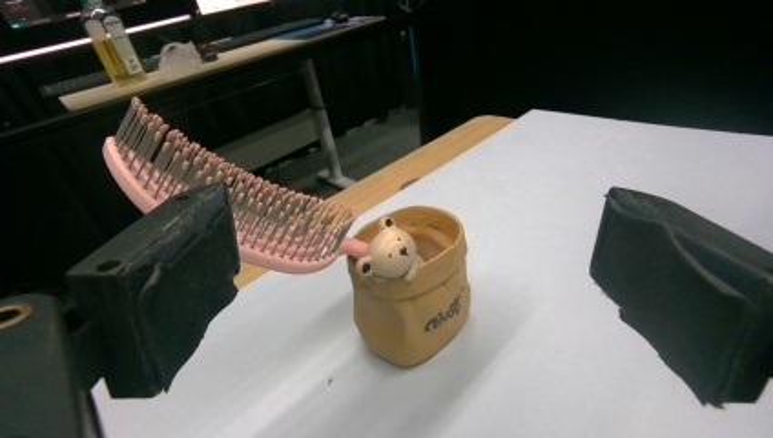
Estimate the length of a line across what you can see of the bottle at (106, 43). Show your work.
True span: about 9.1 cm
Opposite edges: (95, 49), (126, 34)
Span in the image = sqrt((126 - 95)^2 + (49 - 34)^2) = 34 px
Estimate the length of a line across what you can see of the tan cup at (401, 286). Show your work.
True span: about 7.4 cm
Opposite edges: (354, 291), (467, 281)
Span in the image = sqrt((467 - 354)^2 + (291 - 281)^2) = 113 px
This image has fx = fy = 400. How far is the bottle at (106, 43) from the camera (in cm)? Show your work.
Depth = focal length * true span / span in the image = 400 * 9.1 / 34 = 107.1 cm
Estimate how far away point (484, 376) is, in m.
0.248
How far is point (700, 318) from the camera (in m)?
0.066
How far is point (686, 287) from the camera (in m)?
0.068
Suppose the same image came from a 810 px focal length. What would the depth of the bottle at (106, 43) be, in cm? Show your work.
Depth = focal length * true span / span in the image = 810 * 9.1 / 34 = 216.8 cm
